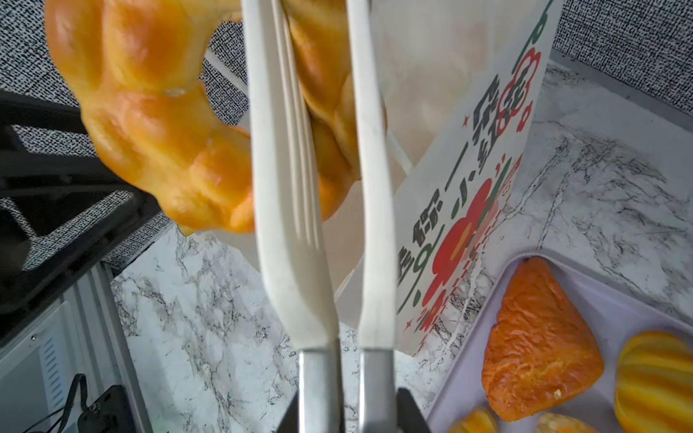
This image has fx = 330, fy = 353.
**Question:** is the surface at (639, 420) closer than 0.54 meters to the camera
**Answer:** Yes

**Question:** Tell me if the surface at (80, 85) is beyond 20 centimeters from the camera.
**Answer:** No

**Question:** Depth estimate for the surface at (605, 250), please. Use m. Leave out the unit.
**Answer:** 0.339

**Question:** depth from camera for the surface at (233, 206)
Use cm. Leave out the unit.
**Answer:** 11.7

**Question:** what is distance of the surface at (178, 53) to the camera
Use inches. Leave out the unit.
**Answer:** 4.0

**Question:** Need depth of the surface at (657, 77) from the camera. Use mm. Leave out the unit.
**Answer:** 386

